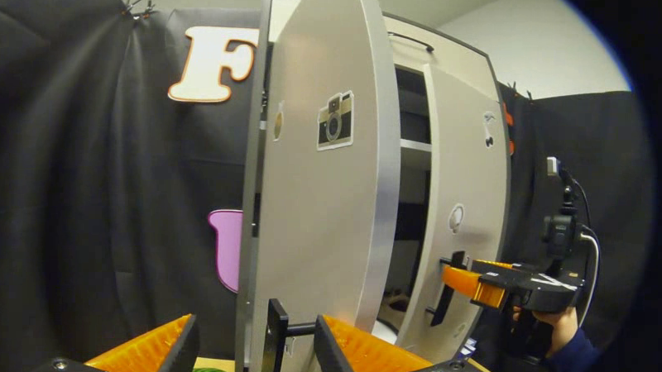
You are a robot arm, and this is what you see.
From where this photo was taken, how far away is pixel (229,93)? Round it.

0.59 metres

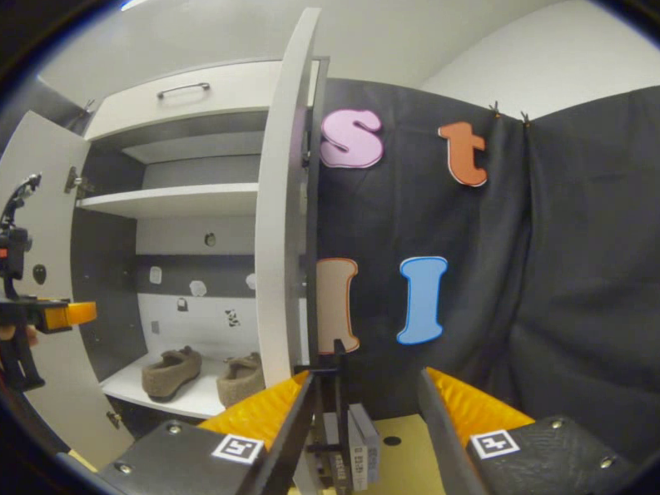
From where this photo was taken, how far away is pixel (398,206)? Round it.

0.70 metres

